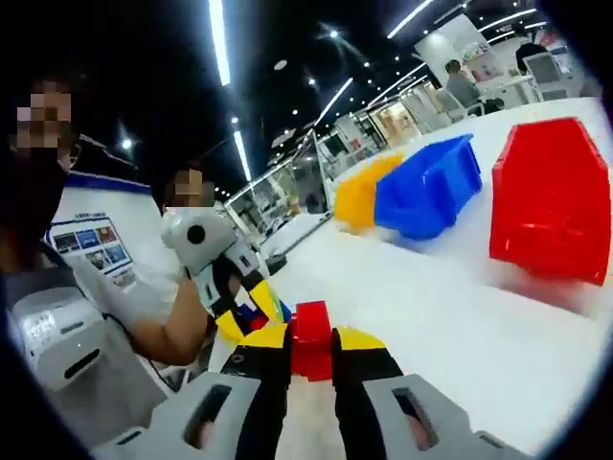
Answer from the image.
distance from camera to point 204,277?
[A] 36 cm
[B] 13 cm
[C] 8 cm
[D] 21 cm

D

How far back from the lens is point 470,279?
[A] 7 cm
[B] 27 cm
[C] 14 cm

C

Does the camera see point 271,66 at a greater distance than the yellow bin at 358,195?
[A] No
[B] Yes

B

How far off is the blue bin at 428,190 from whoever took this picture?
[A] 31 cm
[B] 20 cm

B

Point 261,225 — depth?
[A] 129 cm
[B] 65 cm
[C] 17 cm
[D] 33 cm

A

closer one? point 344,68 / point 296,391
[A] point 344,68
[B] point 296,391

B

